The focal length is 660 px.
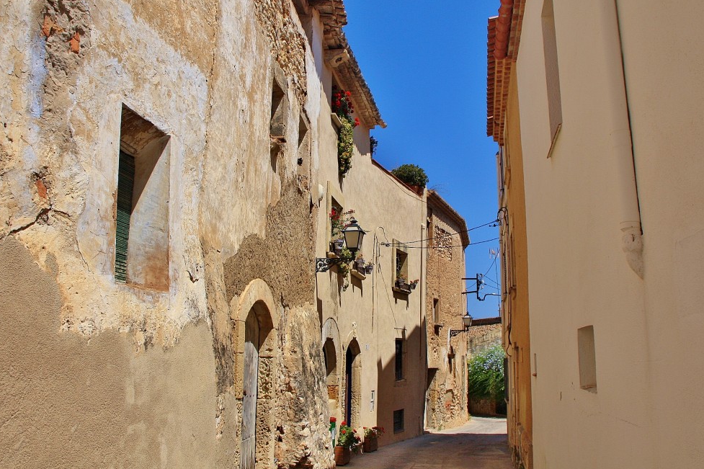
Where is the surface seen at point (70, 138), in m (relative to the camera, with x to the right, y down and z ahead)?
(-1.71, -0.58, 3.99)

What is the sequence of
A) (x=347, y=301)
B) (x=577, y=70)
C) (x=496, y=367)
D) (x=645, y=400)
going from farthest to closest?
(x=496, y=367) > (x=347, y=301) > (x=577, y=70) > (x=645, y=400)

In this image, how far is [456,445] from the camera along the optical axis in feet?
53.2

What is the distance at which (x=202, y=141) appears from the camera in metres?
5.96

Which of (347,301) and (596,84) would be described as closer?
(596,84)

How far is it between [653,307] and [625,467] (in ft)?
3.29

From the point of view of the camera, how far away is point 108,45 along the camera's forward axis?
443cm

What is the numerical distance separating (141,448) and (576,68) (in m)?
3.93

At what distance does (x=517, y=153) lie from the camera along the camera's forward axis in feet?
33.4

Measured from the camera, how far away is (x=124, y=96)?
15.1ft

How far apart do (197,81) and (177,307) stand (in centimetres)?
204

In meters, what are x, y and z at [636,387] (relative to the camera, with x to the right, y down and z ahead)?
(1.35, 0.73, 3.12)

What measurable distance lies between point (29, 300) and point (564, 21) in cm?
401

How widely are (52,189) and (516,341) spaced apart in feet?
31.5

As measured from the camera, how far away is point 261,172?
7950 mm

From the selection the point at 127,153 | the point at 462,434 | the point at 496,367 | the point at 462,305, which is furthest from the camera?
the point at 496,367

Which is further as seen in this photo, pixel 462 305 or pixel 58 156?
pixel 462 305

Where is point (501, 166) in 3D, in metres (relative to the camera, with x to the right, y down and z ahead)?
(3.77, -1.72, 16.54)

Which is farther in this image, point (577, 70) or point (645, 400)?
point (577, 70)

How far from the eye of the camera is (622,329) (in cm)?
336

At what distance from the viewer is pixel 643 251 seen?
3.03 meters

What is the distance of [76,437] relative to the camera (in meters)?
3.82

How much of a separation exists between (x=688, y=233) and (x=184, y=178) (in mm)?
4203
